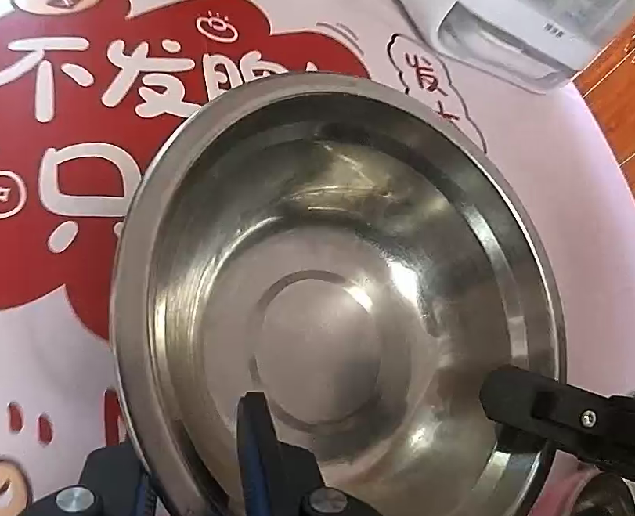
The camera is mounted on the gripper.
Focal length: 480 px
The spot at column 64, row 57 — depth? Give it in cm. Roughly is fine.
From the viewpoint of this photo, the spot at column 64, row 57 is 27 centimetres away.
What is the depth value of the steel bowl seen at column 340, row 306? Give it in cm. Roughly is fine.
From the lens, the steel bowl seen at column 340, row 306 is about 17 centimetres away.
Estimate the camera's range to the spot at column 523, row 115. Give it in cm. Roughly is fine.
The depth of the spot at column 523, row 115 is 51 centimetres.
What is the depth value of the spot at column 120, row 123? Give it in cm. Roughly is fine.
The distance from the camera to the spot at column 120, row 123 is 26 centimetres.
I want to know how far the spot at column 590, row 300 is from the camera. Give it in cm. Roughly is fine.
Seen from the camera, the spot at column 590, row 300 lies at a depth of 42 centimetres.
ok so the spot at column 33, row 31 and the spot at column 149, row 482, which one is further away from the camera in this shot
Of the spot at column 33, row 31 and the spot at column 149, row 482, the one sitting further away is the spot at column 33, row 31.
